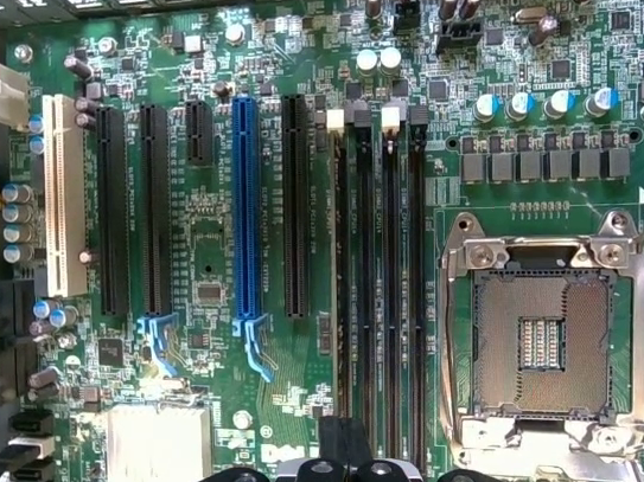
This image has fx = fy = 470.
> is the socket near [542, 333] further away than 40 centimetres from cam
no
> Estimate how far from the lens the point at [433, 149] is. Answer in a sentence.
Along the camera's viewing axis, the point at [433, 149] is 19 centimetres out.
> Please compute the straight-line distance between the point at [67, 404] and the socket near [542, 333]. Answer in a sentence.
As the crow flies, the point at [67, 404] to the socket near [542, 333] is 21 centimetres.
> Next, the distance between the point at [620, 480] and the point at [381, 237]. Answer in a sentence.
The distance separating the point at [620, 480] and the point at [381, 237] is roughly 12 centimetres.
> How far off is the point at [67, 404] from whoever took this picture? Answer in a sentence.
The z-distance from the camera to the point at [67, 404] is 21 centimetres.
